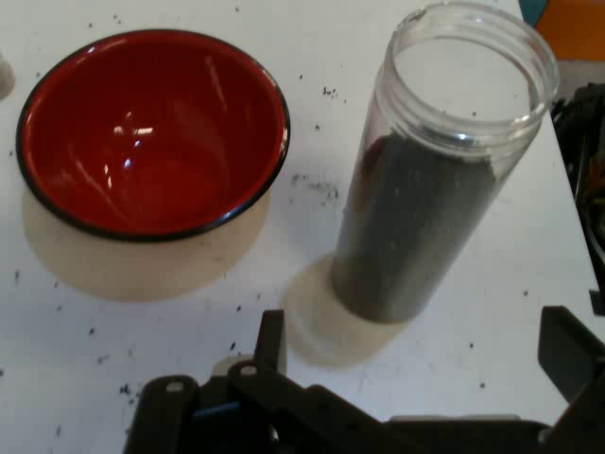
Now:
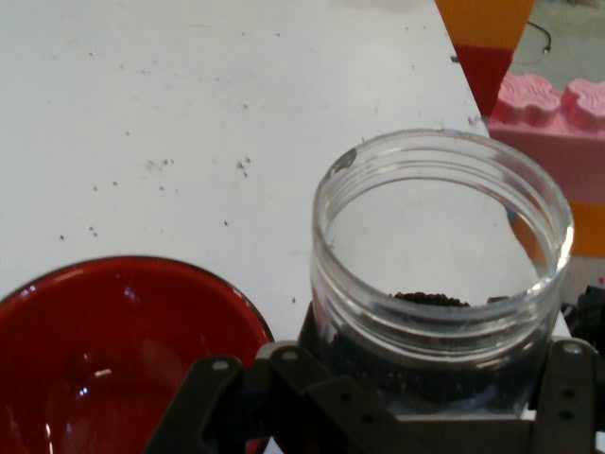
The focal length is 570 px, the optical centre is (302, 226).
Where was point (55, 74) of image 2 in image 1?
out of view
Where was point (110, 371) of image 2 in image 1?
[151, 130]
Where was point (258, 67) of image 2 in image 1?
out of view
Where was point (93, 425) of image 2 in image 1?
[143, 167]
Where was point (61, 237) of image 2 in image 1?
[91, 20]
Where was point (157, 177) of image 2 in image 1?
out of view
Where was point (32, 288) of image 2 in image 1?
[80, 50]
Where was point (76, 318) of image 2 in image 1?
[118, 80]
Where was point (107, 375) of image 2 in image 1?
[149, 134]
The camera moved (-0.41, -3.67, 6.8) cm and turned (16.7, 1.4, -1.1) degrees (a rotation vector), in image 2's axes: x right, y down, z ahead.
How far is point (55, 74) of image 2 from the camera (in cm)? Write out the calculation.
In image 1: out of view, so can't triangulate
Depth ~ 56.0 cm
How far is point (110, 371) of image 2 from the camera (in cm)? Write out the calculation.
In image 1: (151, 130)
Lens distortion: small
With the camera's turn undone = (151, 130) rotated by (-16.7, -1.4, 1.1) degrees = (137, 294)
Parallax in y = 294 - 371 = -77 px
Pixels from centre = 294 - 226 = 68 px
Depth = (focal length * move down - pixels from centre * move ahead) / parallax = (570 * (-3.67) - 68 * 6.8) / (-77) = (-2091.9 - 462.4) / (-77) = -2554.3 / (-77) = 33.2 cm
